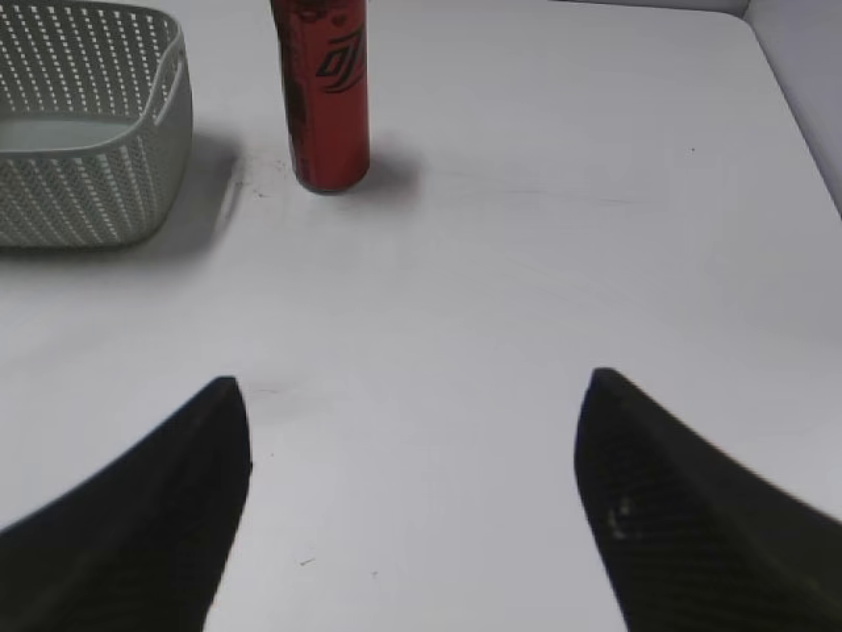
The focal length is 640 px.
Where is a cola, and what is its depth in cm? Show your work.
Pixel: (320, 91)
Endpoints: (285, 97), (366, 95)
Apparent span = √((366 − 285)² + (97 − 95)²) = 81 px
Physical span ≈ 5.0 cm
Distance = focal length × physical span / apparent span = 640 × 5.0 / 81 = 39.5 cm
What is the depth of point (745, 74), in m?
0.553
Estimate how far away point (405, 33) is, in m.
0.581
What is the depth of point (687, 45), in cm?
57.9
